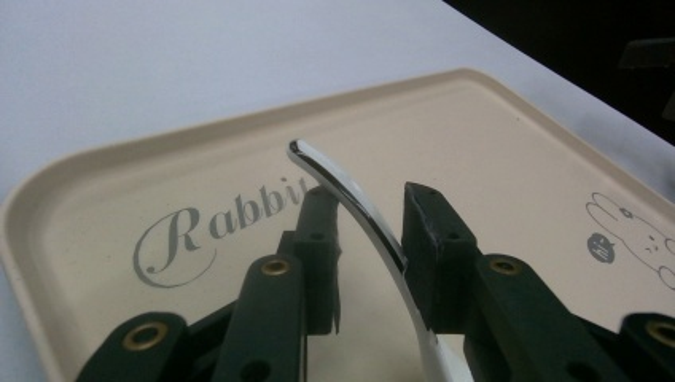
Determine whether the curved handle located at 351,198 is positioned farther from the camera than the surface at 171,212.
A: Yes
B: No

B

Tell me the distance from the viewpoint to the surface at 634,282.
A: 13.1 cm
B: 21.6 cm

B

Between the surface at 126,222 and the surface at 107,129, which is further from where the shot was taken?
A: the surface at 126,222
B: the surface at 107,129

B

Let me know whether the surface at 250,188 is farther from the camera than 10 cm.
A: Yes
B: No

A

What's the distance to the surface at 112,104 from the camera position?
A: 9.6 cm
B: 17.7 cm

B

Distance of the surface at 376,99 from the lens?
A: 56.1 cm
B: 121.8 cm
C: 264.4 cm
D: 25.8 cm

D

